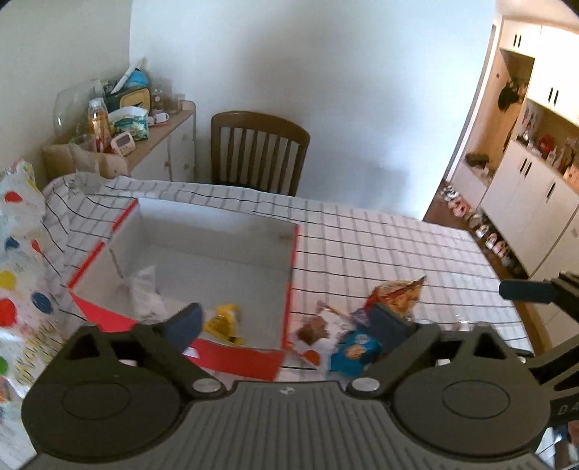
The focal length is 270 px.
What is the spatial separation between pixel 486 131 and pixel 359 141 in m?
2.32

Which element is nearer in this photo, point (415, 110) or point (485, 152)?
point (415, 110)

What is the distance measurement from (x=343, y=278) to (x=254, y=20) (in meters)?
1.02

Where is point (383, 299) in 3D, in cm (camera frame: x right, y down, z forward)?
(13.6, 8.3, 35.9)

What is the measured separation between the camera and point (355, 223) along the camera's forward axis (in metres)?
0.61

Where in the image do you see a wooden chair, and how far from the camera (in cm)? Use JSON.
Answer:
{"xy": [258, 152], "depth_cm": 116.7}

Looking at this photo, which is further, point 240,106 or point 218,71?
point 240,106

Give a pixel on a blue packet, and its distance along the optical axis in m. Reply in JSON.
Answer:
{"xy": [356, 350], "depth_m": 0.334}

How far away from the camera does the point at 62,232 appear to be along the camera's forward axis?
1.415 feet

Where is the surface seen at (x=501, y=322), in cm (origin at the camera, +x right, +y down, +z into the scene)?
(47.5, 18.0, 43.8)

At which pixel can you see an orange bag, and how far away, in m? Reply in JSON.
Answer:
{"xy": [398, 293], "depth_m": 0.370}

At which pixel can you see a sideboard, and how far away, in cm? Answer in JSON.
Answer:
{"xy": [159, 137], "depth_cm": 77.9}

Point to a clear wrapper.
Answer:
(144, 293)

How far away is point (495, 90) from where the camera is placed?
1910 millimetres

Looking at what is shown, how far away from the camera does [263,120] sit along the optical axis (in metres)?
1.06

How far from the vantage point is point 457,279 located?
20.56 inches

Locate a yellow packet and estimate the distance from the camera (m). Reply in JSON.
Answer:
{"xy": [224, 321], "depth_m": 0.345}

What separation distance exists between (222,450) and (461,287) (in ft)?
2.02

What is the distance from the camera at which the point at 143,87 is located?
817mm

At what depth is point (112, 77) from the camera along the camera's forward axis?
793mm

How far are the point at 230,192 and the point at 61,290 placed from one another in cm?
43.1

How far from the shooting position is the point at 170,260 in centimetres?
44.2

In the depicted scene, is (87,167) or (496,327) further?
(87,167)
